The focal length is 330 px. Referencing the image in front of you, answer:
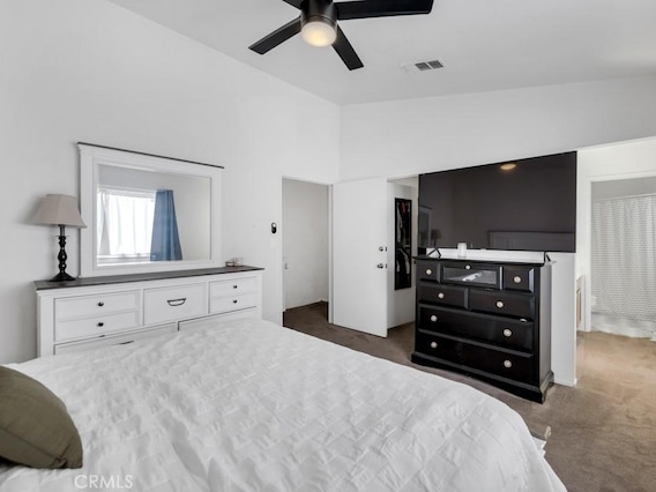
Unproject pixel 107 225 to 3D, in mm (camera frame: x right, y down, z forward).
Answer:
(-1751, -160, 2760)

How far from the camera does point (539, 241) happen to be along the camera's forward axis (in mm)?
2811

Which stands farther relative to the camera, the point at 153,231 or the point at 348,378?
the point at 153,231

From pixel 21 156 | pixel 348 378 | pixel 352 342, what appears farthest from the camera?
pixel 352 342

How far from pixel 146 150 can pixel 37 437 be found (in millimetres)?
2586

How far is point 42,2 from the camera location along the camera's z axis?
2.49m

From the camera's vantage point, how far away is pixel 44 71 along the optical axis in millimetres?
2500

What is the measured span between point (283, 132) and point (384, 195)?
1439 millimetres

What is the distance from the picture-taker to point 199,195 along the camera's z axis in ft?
10.8

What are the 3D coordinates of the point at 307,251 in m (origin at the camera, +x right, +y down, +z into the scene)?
(-0.35, 0.10, 6.08)

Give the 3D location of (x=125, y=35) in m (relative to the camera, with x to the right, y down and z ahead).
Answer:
(-1.67, -1.74, 2.85)

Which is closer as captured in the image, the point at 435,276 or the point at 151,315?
the point at 151,315

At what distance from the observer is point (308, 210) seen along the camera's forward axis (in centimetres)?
606

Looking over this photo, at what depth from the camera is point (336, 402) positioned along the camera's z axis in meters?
1.19

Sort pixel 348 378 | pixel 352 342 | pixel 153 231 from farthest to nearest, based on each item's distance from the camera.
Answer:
pixel 352 342
pixel 153 231
pixel 348 378

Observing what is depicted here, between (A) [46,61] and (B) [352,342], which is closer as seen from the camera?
(A) [46,61]

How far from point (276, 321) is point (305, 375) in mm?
2569

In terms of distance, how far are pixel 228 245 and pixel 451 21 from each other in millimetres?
2769

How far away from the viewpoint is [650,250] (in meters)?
4.25

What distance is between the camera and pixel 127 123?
2.87 meters

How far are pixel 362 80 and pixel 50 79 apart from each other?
2687 mm

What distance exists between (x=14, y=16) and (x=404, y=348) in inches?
169

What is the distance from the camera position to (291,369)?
1489 millimetres
